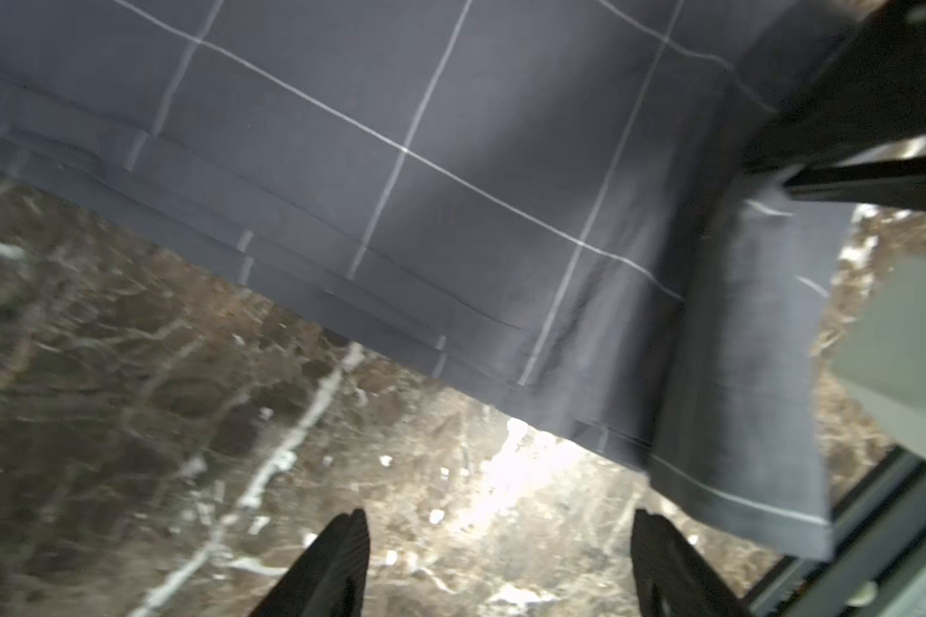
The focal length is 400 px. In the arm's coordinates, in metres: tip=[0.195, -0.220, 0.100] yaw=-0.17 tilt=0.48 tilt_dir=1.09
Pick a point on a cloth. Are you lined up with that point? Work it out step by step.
Cloth: pixel (437, 146)
Where the gripper would land: (478, 426)
Offset right in the picture ≈ -0.017 m
Offset up in the picture ≈ 0.109 m
Picture right, in the arm's axes = (cos(yaw), sin(yaw)) = (cos(-0.17), sin(-0.17)) = (0.986, -0.169)
Picture up, in the arm's axes = (-sin(yaw), cos(yaw)) = (0.169, 0.986)
Move = offset right × picture right + offset up × picture up = -0.017 × (0.986, -0.169) + 0.109 × (0.169, 0.986) = (0.002, 0.110) m
Target = tip + move = (0.195, -0.220) + (0.002, 0.110) = (0.197, -0.110) m
Distance to move = √(0.002² + 0.110²) = 0.110 m
Lined up (within 0.02 m)? 0.110 ≥ 0.02, so no
